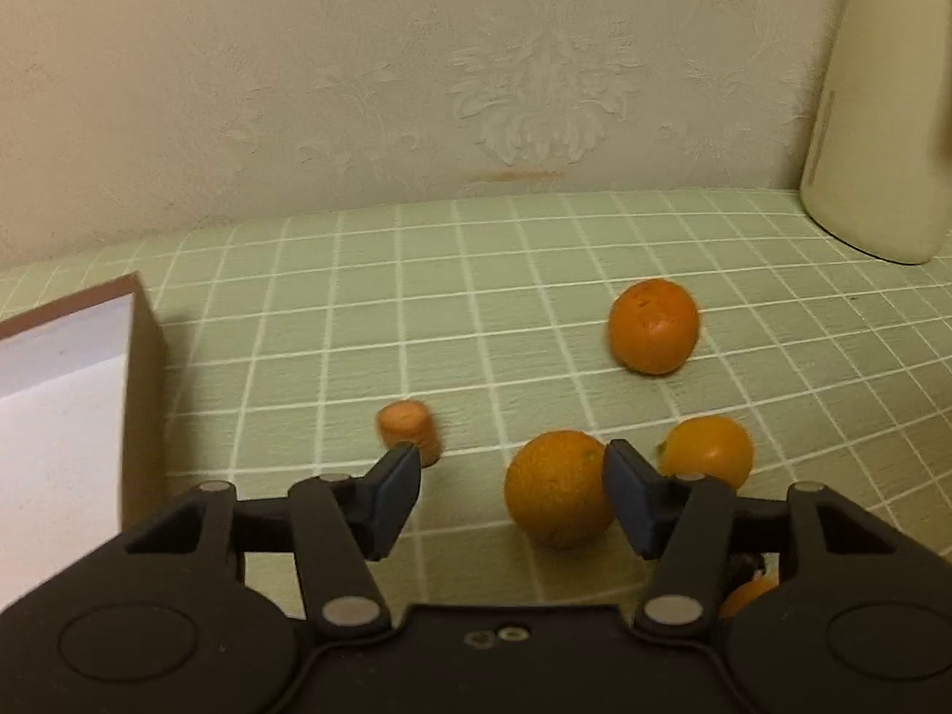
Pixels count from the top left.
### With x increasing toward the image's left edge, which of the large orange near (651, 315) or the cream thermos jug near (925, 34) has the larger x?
the large orange

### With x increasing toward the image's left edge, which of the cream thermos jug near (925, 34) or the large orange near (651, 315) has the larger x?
the large orange

